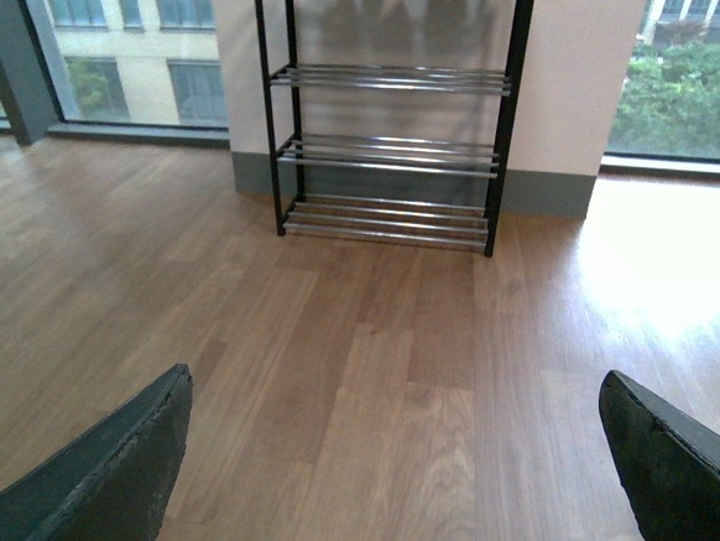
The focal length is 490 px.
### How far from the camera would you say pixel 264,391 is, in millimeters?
774 millimeters

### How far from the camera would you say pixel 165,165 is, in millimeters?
1567 millimeters

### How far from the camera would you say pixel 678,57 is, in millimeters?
1298 millimeters

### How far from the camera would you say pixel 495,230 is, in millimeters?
1120 millimeters

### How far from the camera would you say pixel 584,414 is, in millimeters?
731 millimeters

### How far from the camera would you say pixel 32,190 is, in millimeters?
1406 millimeters

